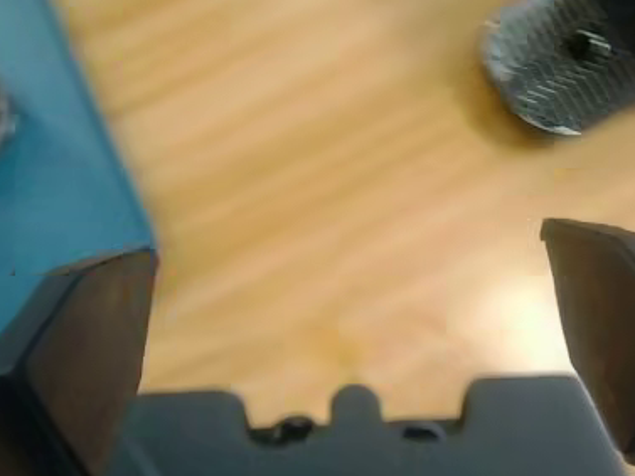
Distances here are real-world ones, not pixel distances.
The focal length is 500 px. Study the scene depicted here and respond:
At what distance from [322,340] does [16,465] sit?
0.20m

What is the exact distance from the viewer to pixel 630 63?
271 mm

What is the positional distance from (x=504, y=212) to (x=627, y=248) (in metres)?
0.20

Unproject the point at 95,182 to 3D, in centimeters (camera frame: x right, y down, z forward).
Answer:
(-12.2, -3.0, 28.9)

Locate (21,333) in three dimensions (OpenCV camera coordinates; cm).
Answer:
(-4.6, 1.5, 7.9)

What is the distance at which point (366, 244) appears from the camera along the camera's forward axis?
27.9cm

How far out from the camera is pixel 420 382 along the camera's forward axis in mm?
261

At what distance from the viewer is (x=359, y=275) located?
27.5 centimetres

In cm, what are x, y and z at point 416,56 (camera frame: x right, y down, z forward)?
(5.9, -10.7, 30.4)

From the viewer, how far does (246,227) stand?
283 millimetres

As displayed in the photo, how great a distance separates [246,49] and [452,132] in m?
0.13

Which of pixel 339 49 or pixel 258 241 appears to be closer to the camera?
pixel 258 241

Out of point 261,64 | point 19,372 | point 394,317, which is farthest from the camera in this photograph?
point 261,64

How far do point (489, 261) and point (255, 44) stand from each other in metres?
0.19

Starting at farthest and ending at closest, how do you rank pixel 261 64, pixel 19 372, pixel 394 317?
1. pixel 261 64
2. pixel 394 317
3. pixel 19 372

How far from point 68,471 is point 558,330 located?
0.832ft

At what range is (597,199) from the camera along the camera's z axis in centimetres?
28.1

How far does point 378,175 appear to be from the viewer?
0.29m

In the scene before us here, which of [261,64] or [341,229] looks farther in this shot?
[261,64]

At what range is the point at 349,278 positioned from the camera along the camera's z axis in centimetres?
27.5

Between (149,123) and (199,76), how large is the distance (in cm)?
4.0

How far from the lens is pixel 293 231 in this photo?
0.28 meters
